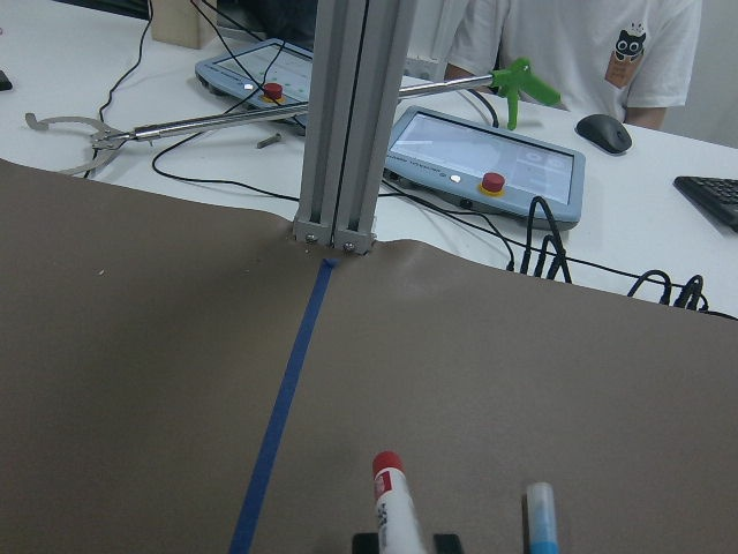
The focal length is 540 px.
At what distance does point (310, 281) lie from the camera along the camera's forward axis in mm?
433

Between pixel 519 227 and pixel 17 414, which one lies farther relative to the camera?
pixel 519 227

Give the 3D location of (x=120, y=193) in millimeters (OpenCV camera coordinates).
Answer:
(-223, -77, 479)

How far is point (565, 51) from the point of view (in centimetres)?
117.8

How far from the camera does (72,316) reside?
37.0 cm

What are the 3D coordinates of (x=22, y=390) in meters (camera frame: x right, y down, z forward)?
(-0.210, 0.068, 0.323)

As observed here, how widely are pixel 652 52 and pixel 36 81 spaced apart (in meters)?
1.19

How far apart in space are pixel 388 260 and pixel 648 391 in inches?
8.96

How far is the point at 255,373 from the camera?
36.0cm

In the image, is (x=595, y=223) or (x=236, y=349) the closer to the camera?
(x=236, y=349)

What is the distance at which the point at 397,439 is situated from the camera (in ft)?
1.12

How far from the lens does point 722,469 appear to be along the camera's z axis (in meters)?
0.36

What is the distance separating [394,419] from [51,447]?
0.665 feet

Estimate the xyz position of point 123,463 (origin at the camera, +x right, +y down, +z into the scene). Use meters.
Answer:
(-0.138, 0.104, 0.301)

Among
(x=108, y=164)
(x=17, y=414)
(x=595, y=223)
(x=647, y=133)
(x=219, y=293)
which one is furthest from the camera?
(x=647, y=133)

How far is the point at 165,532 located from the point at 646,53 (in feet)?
4.24

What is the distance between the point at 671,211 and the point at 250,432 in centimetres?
77.3

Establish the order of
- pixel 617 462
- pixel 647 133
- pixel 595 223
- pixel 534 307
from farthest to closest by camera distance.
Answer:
1. pixel 647 133
2. pixel 595 223
3. pixel 534 307
4. pixel 617 462

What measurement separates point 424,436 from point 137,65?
0.86m

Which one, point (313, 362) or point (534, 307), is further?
point (534, 307)

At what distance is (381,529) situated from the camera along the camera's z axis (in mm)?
192

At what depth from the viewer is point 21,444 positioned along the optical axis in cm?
29.8

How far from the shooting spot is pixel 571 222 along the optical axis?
2.350ft
